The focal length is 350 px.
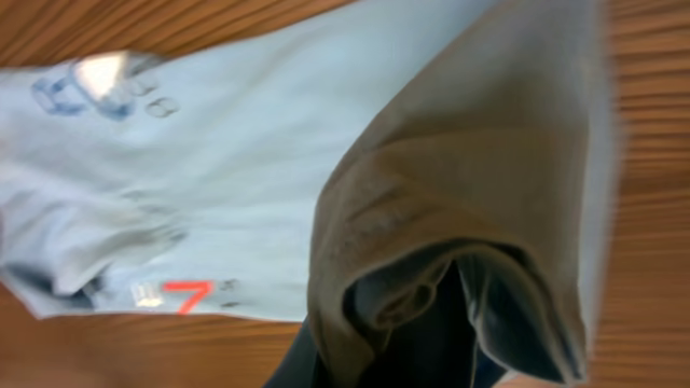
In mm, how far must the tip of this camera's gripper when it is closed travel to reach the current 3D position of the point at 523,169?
105

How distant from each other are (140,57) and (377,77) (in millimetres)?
163

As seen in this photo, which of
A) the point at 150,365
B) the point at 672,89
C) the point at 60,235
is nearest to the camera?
the point at 672,89

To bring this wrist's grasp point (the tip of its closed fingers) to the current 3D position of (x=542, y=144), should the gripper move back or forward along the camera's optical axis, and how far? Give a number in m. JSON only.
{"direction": "forward", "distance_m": 0.052}

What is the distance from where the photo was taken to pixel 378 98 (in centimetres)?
19.4

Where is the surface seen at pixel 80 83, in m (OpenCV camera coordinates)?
(-0.195, -0.081, 0.258)

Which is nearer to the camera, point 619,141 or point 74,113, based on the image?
point 619,141

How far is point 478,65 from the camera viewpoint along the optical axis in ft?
0.463

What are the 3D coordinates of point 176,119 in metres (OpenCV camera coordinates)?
(-0.116, -0.051, 0.243)

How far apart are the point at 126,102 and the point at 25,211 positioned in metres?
0.198

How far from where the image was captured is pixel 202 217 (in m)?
0.271

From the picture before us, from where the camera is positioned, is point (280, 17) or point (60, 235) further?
point (60, 235)

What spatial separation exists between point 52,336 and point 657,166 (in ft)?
2.043

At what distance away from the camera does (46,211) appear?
32.5 cm

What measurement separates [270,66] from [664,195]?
0.217 metres

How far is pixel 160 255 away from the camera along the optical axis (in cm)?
30.6

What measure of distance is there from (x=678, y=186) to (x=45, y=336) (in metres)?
0.642

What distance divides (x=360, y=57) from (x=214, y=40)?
0.305 feet

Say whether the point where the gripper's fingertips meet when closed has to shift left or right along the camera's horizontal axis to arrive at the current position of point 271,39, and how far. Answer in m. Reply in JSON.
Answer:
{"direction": "left", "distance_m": 0.040}

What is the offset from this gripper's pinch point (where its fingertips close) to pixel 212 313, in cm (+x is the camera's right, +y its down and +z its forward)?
(-11.6, 7.4, 21.9)

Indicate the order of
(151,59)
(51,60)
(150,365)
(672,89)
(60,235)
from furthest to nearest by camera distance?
(150,365), (60,235), (51,60), (151,59), (672,89)

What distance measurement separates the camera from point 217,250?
281mm

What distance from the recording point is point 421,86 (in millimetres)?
151

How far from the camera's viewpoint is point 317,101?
0.206 metres

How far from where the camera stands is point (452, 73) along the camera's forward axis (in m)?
0.145

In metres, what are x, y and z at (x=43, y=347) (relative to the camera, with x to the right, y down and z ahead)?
(-0.400, 0.208, 0.465)

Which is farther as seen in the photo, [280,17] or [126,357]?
[126,357]
